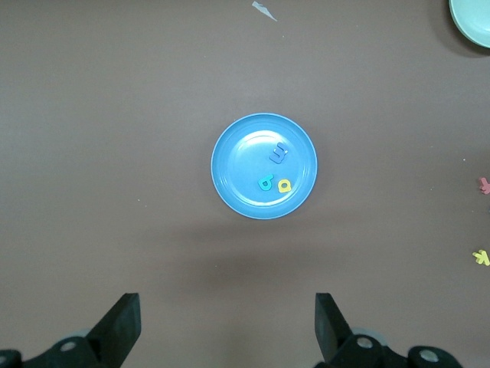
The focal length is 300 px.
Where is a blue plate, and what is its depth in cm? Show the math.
Pixel: (242, 152)
Opposite edges: (210, 165), (317, 165)
Apparent size = 317 − 210 = 107 px
Real size ≈ 19.7 cm
Depth = focal length × real size / apparent size = 300 × 19.7 / 107 = 55.2 cm
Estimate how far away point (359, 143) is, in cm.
56.8
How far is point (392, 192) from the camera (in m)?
0.579
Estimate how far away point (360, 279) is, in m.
0.598
